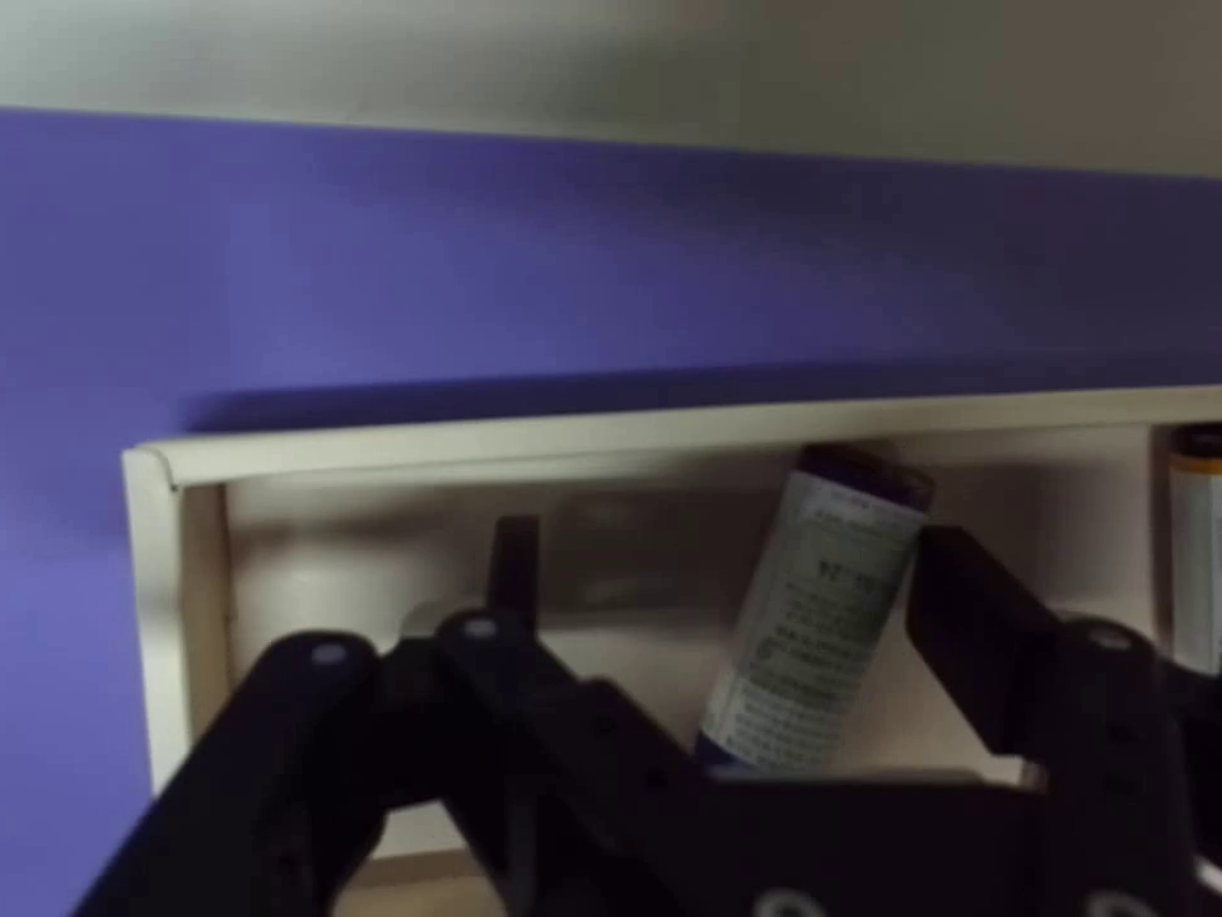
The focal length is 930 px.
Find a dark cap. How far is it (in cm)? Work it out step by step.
Pixel: (866, 476)
Opposite edges: (802, 451), (932, 495)
Size in pixels = sqrt((932 - 802)**2 + (495 - 451)**2) = 137 px
Real size ~ 2.4 cm
Depth = focal length * real size / size in pixels = 930 * 2.4 / 137 = 16.3 cm
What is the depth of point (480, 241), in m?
0.17
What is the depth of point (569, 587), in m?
0.18
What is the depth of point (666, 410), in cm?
17.6
